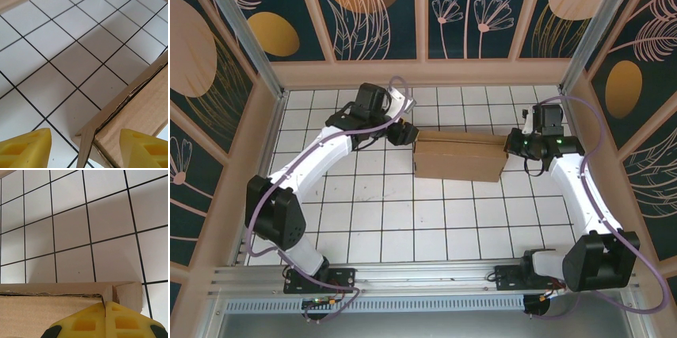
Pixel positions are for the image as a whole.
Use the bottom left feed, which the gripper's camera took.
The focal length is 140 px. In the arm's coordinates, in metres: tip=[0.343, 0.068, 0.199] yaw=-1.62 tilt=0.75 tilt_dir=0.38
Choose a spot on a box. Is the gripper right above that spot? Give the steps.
Box: at (40, 310)
Where the gripper would land: (140, 295)
Offset right in the image ≈ -0.079 m
Offset up in the image ≈ -0.007 m
Image right, in the arm's axes = (cos(yaw), sin(yaw)) = (cos(-1.62), sin(-1.62)) = (-0.049, -0.999)
Image up, in the arm's axes = (-sin(yaw), cos(yaw)) = (0.999, -0.049)
Move = offset right × image right + offset up × image up = -0.079 × (-0.049, -0.999) + (-0.007) × (0.999, -0.049) = (-0.003, 0.079) m
Target = tip + move = (0.343, 0.068) + (-0.003, 0.079) = (0.340, 0.147) m
Length of the move = √((-0.003)² + 0.079²) = 0.079 m
Lined up (within 0.02 m)? 0.079 ≥ 0.02, so no
